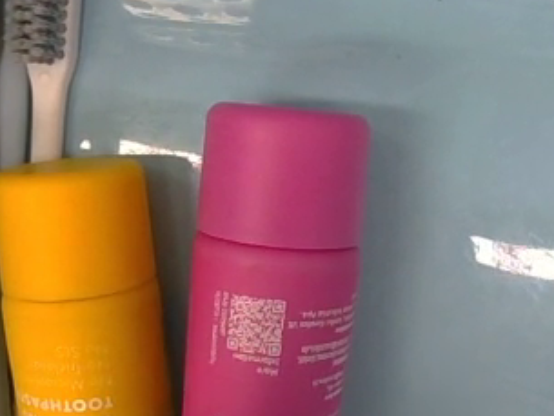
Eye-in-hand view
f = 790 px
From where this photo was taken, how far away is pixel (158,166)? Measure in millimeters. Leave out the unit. 161
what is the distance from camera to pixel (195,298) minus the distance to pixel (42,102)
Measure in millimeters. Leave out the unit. -24
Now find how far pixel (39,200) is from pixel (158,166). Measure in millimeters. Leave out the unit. 32
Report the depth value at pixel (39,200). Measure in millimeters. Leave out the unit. 135
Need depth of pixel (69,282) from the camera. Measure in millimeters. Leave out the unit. 137
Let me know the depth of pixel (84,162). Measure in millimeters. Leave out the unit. 145
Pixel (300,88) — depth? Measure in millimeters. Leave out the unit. 154
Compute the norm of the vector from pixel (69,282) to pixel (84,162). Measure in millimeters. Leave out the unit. 23
